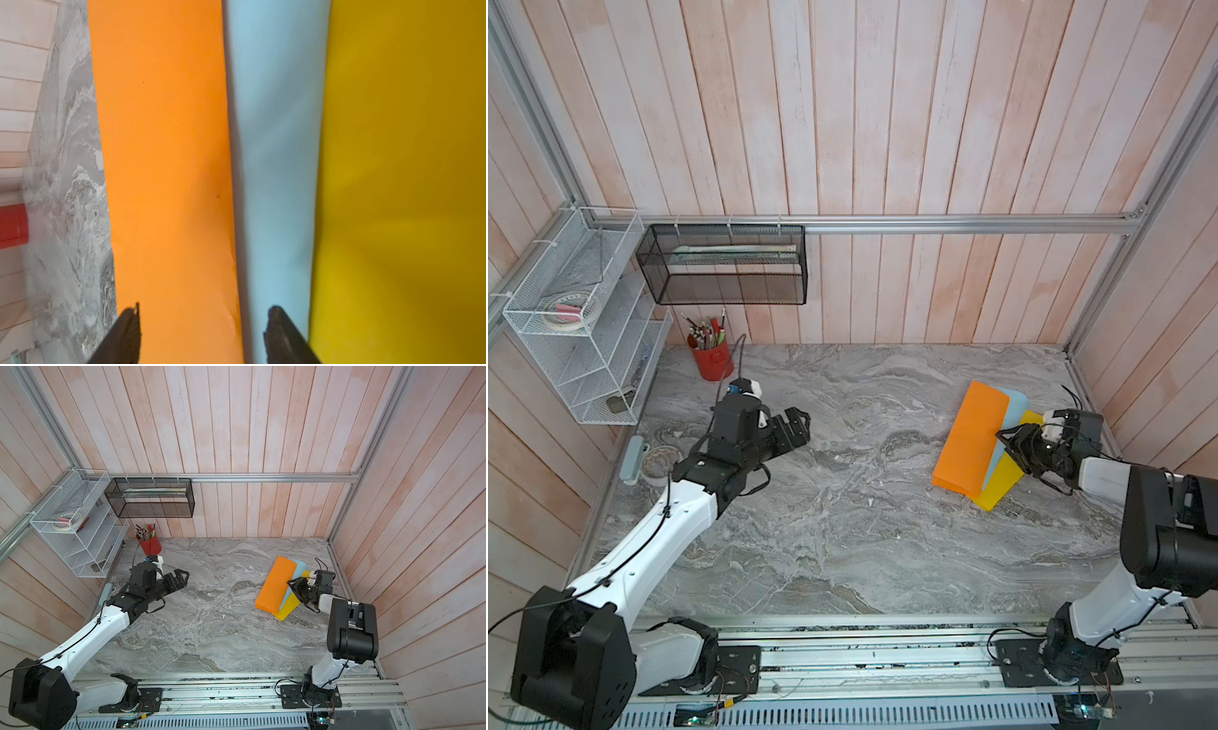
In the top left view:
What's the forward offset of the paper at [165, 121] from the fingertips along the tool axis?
around 3.4 in
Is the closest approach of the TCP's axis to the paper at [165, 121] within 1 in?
no
